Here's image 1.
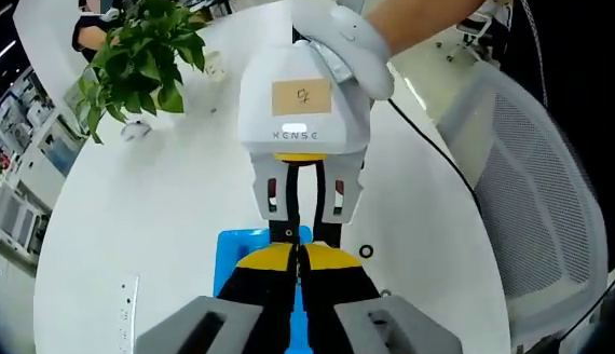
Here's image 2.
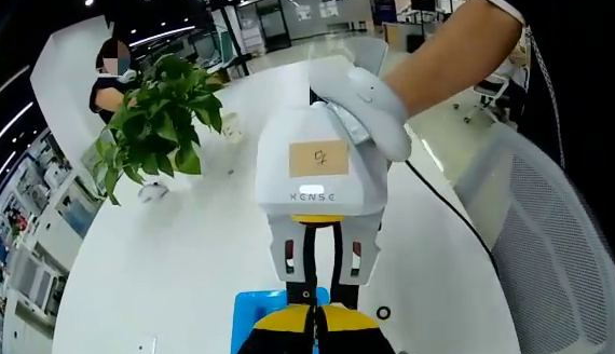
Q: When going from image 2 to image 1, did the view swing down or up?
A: down
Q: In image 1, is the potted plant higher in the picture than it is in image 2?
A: yes
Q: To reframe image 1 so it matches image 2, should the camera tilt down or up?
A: up
